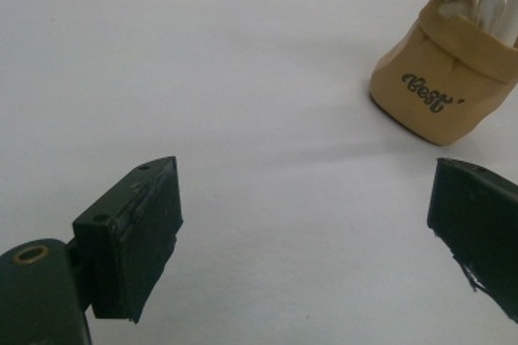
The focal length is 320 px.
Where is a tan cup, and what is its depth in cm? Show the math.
Pixel: (447, 75)
Edges: (412, 26), (502, 101)
Apparent span = √((502 − 412)² + (101 − 26)²) = 117 px
Actual span ≈ 7.2 cm
Distance from the camera = focal length × actual span / apparent span = 320 × 7.2 / 117 = 19.7 cm
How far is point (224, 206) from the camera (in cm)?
15.6
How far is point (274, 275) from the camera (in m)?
0.141
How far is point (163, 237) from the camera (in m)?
0.084
